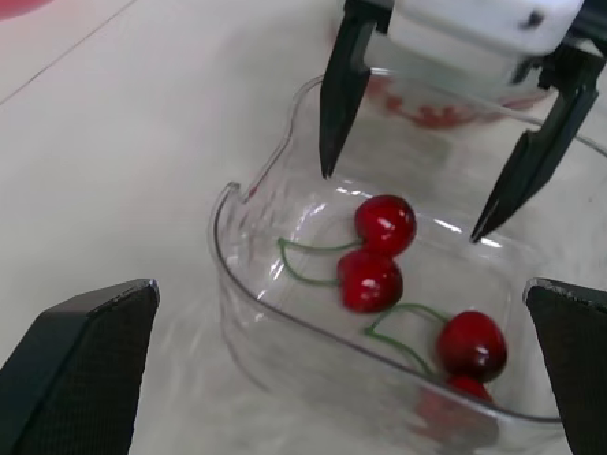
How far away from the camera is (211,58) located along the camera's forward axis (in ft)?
1.258

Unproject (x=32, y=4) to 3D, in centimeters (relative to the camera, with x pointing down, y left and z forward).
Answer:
(-16.5, 20.1, 40.1)

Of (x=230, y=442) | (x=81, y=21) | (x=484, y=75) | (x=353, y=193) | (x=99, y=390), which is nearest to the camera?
(x=99, y=390)

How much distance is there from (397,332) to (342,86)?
11.2 centimetres

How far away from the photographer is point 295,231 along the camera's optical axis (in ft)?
0.925

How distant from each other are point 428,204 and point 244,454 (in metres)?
0.170

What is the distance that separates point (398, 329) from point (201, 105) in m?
0.191

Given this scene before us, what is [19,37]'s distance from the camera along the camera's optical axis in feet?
1.245

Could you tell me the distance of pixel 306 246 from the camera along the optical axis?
27.7 cm

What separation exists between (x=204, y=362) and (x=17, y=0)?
1.048 feet

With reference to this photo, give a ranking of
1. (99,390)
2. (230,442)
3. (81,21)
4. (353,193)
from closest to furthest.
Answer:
(99,390), (230,442), (353,193), (81,21)

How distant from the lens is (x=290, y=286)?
25.9cm

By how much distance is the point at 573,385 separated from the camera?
85 millimetres

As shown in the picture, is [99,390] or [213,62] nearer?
[99,390]

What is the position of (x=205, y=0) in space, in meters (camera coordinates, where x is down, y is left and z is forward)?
(-0.180, 0.078, 0.436)

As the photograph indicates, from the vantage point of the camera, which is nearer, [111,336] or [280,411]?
[111,336]

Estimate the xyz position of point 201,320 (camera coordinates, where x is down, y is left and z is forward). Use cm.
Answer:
(4.2, 4.6, 24.0)

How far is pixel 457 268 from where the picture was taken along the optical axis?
10.92 inches

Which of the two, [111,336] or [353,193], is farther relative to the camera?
[353,193]

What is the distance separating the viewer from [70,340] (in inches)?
2.61

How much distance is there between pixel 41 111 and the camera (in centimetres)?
32.8

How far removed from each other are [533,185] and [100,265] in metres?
0.194

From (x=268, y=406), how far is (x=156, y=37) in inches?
11.42
